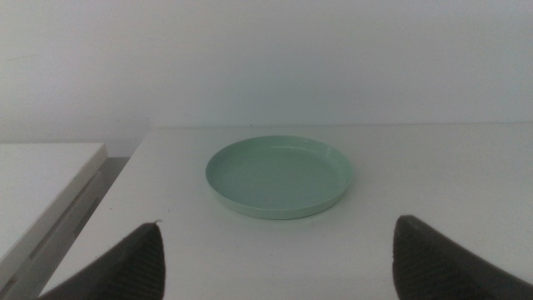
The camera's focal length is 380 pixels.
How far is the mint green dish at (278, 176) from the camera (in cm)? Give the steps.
Real size ~ 17.8 cm
Edge pixels: (206, 177), (351, 177)
Size in the image = 351 - 206 = 145 px
Depth = focal length * real size / size in the image = 380 * 17.8 / 145 = 46.6 cm
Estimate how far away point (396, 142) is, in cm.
57.1
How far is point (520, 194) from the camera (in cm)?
43.7
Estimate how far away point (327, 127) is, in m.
0.63
